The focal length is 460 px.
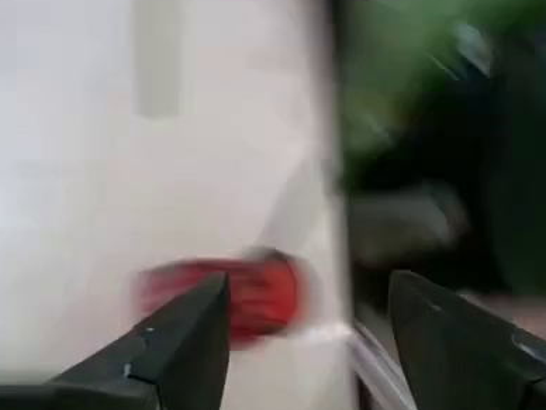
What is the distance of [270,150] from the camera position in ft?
1.15

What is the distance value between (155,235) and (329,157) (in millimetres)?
166

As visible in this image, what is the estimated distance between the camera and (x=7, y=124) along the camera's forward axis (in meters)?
0.25

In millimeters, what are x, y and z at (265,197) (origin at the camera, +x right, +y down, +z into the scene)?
(-6, -5, 334)

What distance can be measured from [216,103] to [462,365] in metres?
0.29

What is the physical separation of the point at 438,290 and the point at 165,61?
27.9 centimetres

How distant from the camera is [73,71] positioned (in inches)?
11.14

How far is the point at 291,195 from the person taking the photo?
34.8 cm

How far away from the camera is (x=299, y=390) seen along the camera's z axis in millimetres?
305

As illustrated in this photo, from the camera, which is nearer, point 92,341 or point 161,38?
point 92,341

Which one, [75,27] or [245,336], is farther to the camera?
[75,27]

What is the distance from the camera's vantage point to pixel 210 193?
31.1 centimetres

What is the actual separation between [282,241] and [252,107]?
0.10 metres

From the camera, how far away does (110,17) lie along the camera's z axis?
1.008 ft

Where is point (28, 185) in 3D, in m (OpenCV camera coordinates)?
(-0.136, -0.011, 0.251)

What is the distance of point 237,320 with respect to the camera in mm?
213

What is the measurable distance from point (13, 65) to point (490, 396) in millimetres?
292

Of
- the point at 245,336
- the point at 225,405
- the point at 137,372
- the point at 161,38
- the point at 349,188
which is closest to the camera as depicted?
the point at 137,372

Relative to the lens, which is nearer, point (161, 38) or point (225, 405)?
point (225, 405)

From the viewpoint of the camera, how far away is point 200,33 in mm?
344

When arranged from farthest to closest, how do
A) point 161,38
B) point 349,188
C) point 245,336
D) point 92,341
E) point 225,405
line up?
point 349,188, point 161,38, point 225,405, point 92,341, point 245,336

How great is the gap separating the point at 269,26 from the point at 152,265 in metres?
0.23

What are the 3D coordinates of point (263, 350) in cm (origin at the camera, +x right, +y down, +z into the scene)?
(-0.6, 9.6, 29.9)
